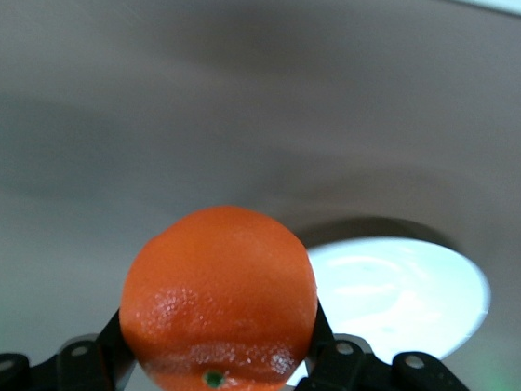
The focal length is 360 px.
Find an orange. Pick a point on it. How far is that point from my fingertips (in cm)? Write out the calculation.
Where the fingertips would meet: at (222, 309), depth ≈ 16.4 cm
Orange: at (218, 304), depth ≈ 11.8 cm
Ahead = object depth − fingertip depth = 11.8 − 16.4 = -4.6 cm
Right of the fingertips ≈ 0.2 cm
Down from the fingertips ≈ -1.9 cm
Total distance = √(ahead² + right² + down²) = √((-4.6)² + 0.2² + (-1.9)²) = 5.0 cm
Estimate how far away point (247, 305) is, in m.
0.119
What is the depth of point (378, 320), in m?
0.333
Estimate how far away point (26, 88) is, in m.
0.214
